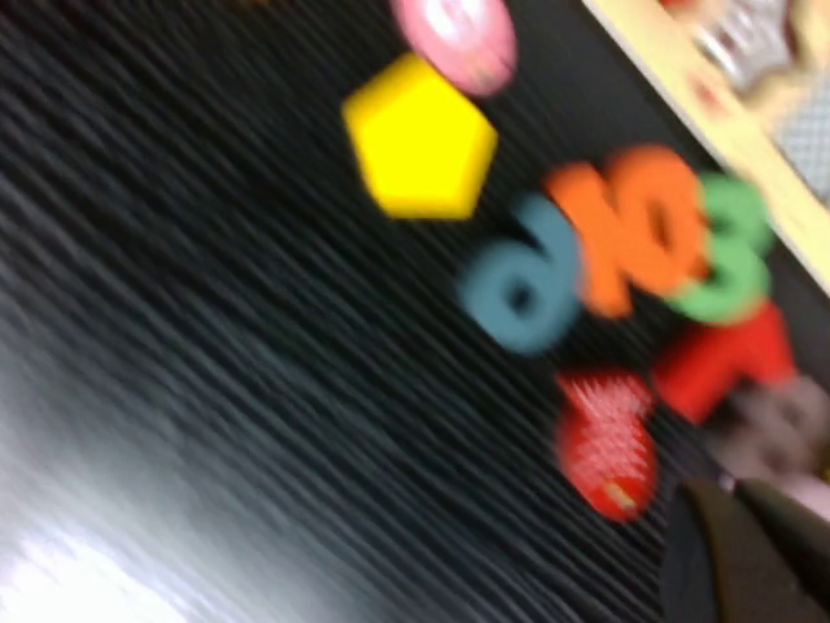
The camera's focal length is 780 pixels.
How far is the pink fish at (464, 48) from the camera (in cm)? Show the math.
Physical size ≈ 2.9 cm
Edge pixels: (411, 48), (516, 48)
Size in pixels = 516 - 411 = 105 px
Depth = focal length × physical size / size in pixels = 780 × 2.9 / 105 = 21.5 cm
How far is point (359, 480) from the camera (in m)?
0.233
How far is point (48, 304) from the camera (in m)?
0.202
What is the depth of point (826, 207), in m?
0.248
